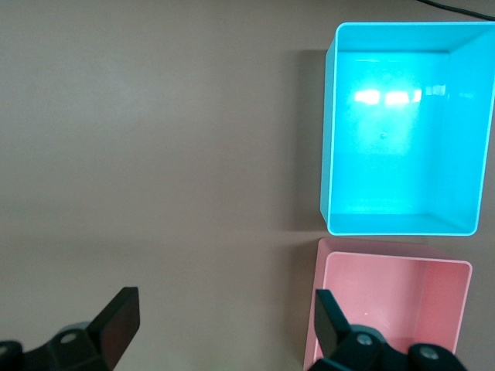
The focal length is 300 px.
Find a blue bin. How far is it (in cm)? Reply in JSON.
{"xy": [410, 89], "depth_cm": 53.4}
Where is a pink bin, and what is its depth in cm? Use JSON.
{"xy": [404, 290], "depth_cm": 58.8}
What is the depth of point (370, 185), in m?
0.563
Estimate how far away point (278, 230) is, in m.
0.580
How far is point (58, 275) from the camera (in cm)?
60.0
